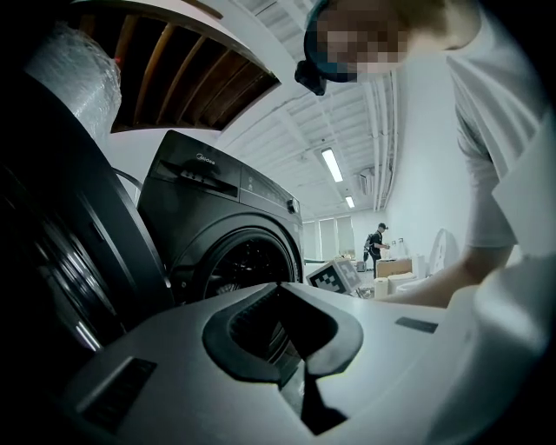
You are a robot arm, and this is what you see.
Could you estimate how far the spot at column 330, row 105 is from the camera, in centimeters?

147.5 cm from the camera.

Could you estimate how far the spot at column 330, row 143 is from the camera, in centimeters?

211.8 cm from the camera.

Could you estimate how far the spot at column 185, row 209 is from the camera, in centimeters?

22.3 cm from the camera.

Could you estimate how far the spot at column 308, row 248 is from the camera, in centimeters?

543.2 cm from the camera.

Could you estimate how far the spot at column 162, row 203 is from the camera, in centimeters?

19.1 cm from the camera.

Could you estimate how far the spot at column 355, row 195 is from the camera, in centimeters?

428.7 cm from the camera.

